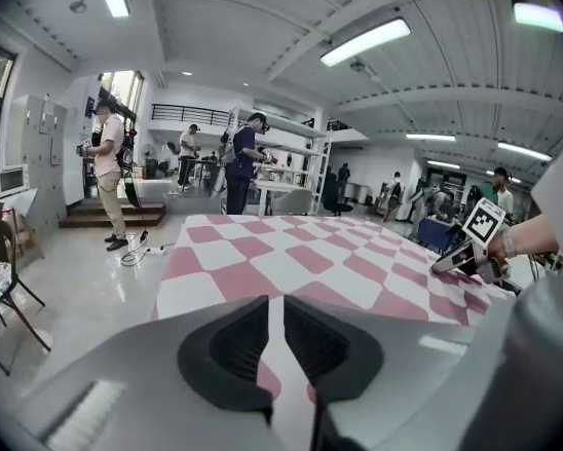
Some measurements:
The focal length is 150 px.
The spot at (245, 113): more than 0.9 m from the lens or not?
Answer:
yes
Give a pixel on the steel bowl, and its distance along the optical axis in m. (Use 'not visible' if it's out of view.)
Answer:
not visible
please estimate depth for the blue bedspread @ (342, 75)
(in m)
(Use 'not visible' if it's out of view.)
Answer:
not visible
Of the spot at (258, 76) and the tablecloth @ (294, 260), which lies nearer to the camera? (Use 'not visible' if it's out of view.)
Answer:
the tablecloth @ (294, 260)
